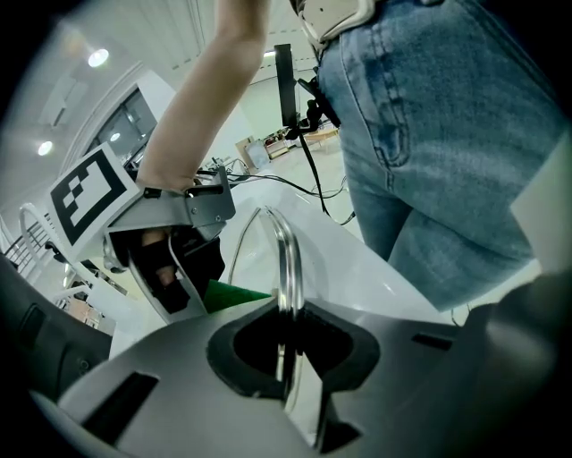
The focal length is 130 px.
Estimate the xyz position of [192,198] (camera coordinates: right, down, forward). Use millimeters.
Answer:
(-79, -25, 96)

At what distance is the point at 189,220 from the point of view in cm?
9.0

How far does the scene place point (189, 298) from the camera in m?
0.07

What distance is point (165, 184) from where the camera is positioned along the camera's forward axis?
0.287 feet

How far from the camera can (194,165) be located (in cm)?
11.0

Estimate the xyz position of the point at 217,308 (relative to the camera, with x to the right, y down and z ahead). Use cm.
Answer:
(-6.4, 7.2, 10.2)

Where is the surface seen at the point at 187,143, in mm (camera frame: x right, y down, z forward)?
(-93, -77, 94)

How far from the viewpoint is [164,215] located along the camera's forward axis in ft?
0.21

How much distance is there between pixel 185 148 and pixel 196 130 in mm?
22

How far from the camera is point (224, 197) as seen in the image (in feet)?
0.39

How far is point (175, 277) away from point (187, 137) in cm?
11.9

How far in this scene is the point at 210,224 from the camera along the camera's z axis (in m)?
0.11

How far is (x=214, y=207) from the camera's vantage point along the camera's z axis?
0.366ft

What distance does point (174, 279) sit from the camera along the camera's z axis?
7.1cm
